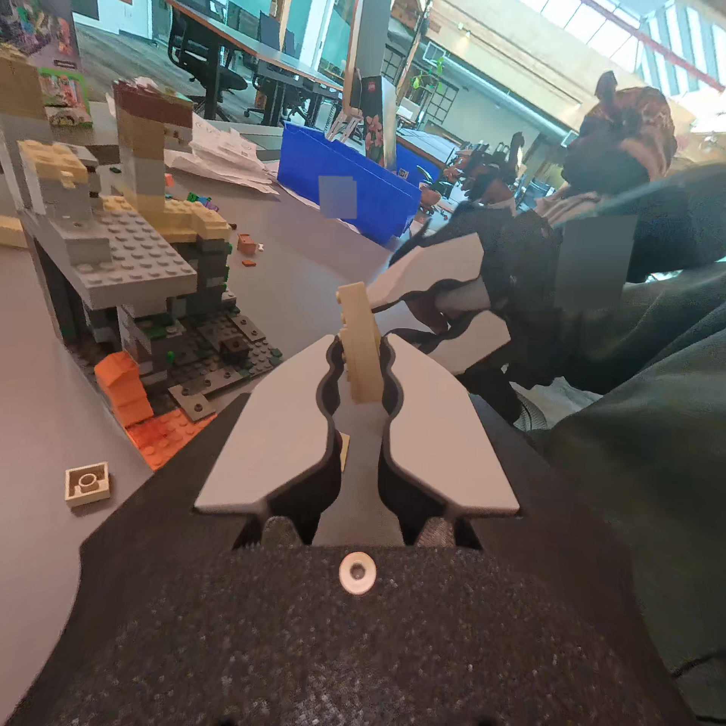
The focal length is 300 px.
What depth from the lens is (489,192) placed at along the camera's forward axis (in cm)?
113.3

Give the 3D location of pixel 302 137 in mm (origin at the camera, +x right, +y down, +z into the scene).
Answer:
(-114, -421, 570)

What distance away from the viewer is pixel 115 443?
18.1cm

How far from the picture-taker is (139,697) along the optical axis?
3.7 cm

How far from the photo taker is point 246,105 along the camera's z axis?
3998 mm

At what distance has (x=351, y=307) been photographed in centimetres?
12.0

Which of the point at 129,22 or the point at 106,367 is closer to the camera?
the point at 106,367

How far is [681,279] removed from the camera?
29.0 cm

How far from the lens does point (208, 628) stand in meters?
0.043

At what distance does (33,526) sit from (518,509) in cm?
20.9

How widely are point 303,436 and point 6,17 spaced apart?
59.2cm

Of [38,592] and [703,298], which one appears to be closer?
[38,592]

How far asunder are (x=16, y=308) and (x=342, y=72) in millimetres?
6610

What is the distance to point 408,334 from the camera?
37.6 cm

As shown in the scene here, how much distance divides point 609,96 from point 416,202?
62.3 cm

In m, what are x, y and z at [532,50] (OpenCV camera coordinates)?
(2.518, -4.645, 4.533)

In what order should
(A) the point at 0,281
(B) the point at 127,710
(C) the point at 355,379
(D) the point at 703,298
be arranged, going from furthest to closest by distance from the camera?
(D) the point at 703,298 > (A) the point at 0,281 > (C) the point at 355,379 > (B) the point at 127,710
